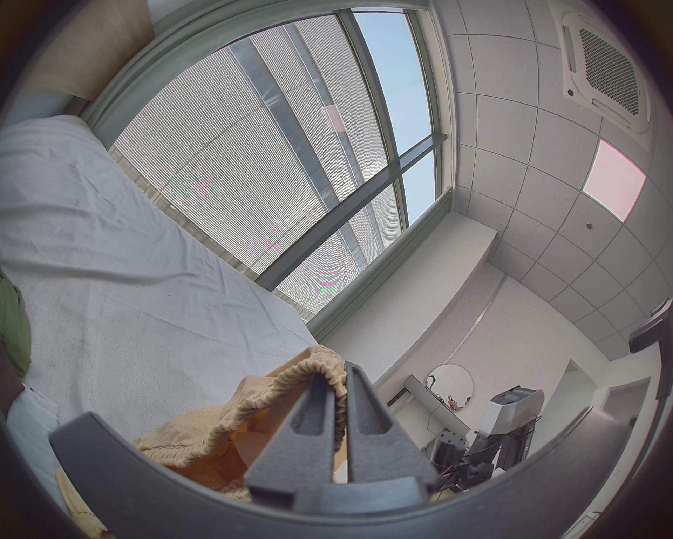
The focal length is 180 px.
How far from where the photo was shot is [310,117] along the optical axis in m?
0.98

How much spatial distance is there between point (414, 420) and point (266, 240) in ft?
8.94

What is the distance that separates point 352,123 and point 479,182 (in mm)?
1794

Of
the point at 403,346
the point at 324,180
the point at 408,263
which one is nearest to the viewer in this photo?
the point at 324,180

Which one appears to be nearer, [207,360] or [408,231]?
[207,360]

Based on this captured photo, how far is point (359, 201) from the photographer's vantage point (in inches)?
58.87

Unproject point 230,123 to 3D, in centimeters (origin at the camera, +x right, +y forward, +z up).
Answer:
(-57.7, 73.6, 79.4)

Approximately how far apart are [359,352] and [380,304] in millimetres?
623

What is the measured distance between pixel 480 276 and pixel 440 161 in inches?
75.76

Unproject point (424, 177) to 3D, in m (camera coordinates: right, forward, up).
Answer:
(1.139, 2.047, 1.187)

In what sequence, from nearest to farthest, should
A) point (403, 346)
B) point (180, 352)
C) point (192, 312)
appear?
point (180, 352)
point (192, 312)
point (403, 346)

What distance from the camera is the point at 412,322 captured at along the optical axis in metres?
1.93

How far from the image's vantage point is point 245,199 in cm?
104.5

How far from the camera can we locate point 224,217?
1.01m

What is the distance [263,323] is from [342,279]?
1.28m

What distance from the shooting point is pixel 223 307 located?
2.072 feet

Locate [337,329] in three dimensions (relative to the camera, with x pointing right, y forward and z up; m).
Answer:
(0.019, 2.101, -0.712)

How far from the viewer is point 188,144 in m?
0.66

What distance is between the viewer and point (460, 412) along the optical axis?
1.72m

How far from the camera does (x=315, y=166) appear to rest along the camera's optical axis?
4.014 feet

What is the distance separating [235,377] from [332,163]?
143.9cm

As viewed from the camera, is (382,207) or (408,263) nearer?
(382,207)

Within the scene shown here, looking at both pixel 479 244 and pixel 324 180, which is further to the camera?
pixel 479 244
